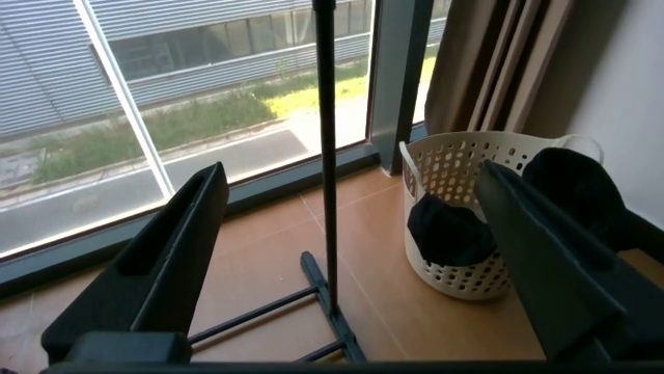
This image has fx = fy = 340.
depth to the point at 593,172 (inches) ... 26
